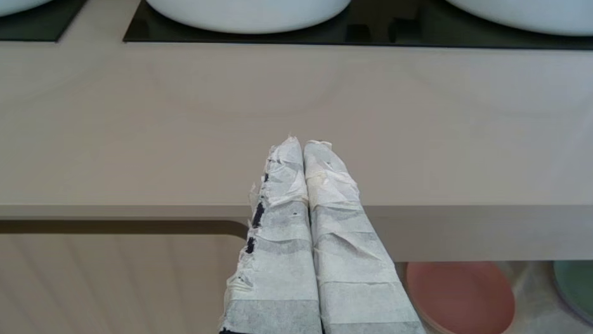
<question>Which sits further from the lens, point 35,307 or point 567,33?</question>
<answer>Point 567,33.</answer>
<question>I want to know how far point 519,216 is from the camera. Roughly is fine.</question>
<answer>~37 centimeters.</answer>
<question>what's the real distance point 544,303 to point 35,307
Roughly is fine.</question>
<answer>~81 centimeters.</answer>
